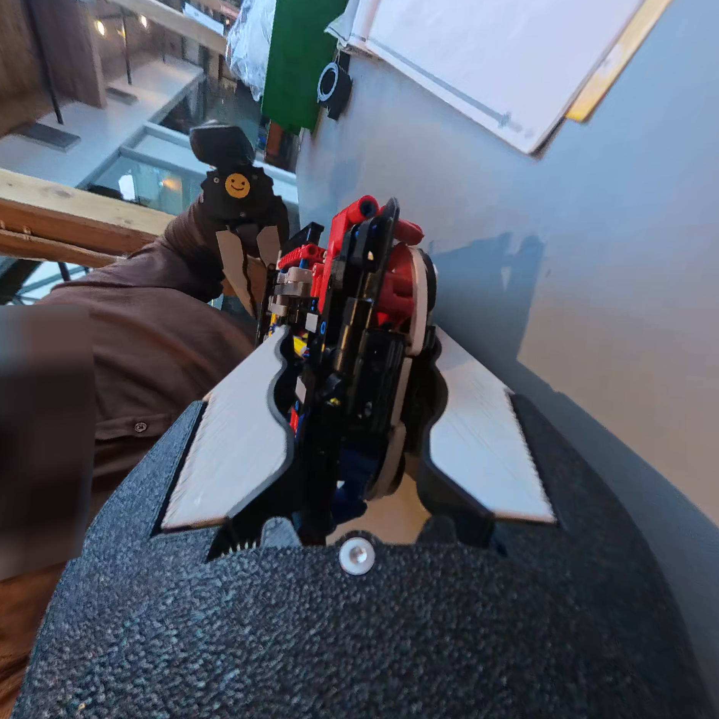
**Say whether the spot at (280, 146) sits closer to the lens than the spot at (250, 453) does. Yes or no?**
No.

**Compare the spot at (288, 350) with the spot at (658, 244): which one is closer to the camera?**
The spot at (658, 244).

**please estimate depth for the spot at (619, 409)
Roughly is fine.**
8 centimetres.

